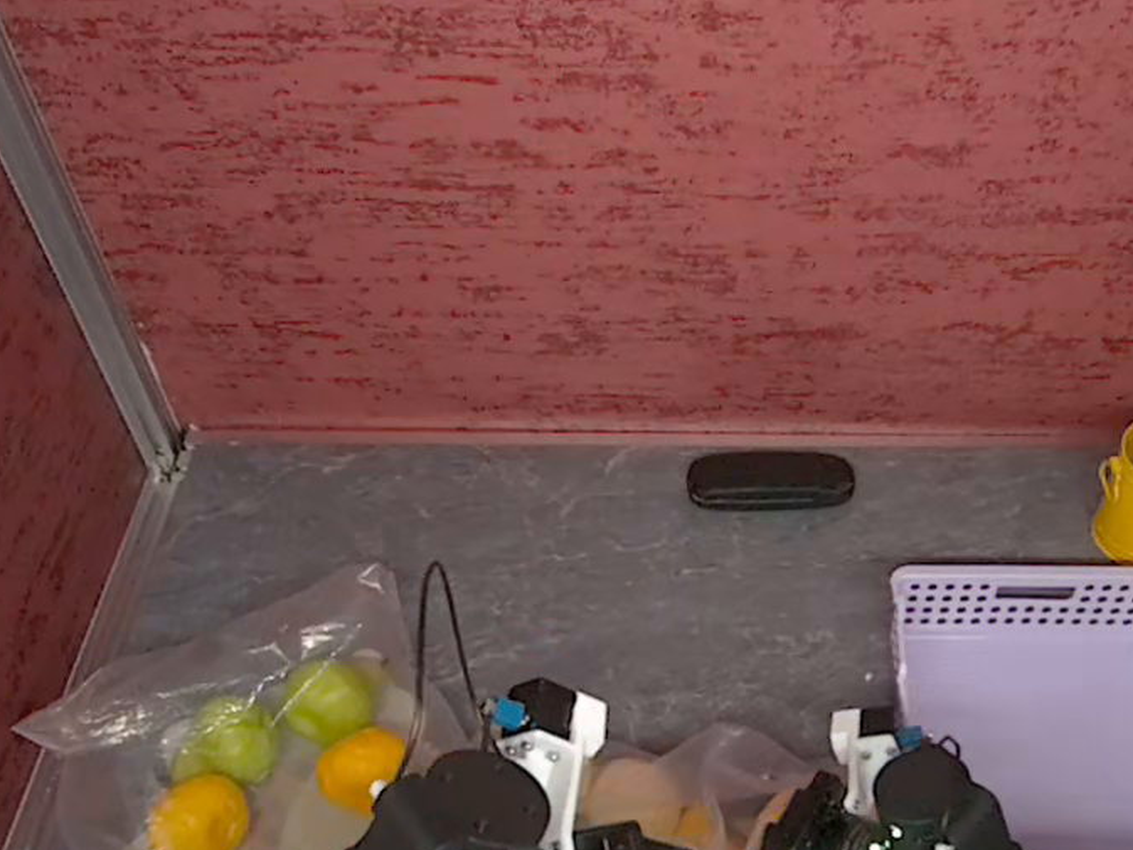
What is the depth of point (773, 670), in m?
1.060
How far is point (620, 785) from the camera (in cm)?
93.7
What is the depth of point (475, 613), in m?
1.098
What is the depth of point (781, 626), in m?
1.092
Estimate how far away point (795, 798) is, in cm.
78.4
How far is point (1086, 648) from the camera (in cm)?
107.2
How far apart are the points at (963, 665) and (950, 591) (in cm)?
7.3
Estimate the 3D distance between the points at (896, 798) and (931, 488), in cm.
55.7
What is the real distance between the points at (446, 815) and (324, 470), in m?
0.773
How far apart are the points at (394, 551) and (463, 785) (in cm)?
66.3
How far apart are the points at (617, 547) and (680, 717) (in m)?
0.195
